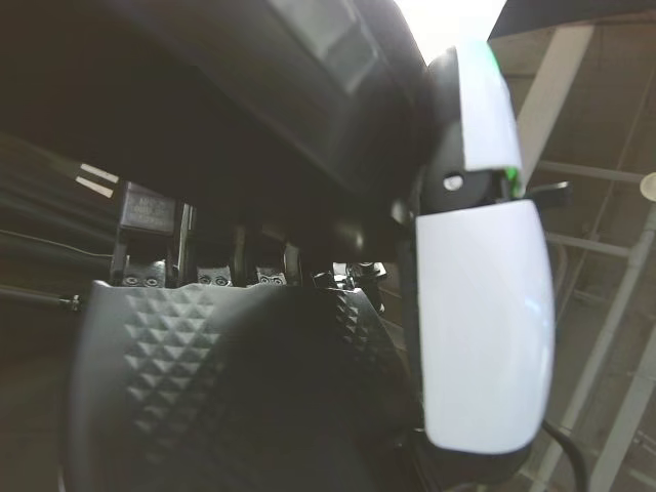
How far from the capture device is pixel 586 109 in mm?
1754

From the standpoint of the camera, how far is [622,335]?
1.595m

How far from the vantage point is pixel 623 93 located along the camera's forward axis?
5.687 ft

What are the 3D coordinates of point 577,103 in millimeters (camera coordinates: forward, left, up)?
(1759, -1264, 885)

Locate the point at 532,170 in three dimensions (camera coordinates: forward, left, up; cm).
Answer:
(172.1, -98.8, 50.7)

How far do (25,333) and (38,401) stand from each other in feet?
0.310

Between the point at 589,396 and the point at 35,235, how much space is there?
7.189 feet

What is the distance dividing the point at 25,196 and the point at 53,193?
4.8cm

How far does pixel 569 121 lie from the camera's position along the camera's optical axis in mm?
1754

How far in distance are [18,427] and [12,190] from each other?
0.395 m

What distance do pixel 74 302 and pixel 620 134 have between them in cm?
234.8

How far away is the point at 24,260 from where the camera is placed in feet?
1.752

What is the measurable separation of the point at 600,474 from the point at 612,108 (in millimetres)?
1837

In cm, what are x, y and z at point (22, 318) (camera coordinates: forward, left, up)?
(45.7, 43.8, -6.6)

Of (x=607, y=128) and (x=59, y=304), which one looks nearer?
(x=59, y=304)

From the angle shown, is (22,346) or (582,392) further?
(582,392)

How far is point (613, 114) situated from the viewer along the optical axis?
1.735 metres

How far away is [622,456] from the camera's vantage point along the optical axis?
4.949 ft

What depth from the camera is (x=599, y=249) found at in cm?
170.1

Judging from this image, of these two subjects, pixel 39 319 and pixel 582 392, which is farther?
pixel 582 392

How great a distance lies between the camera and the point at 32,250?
0.553 metres
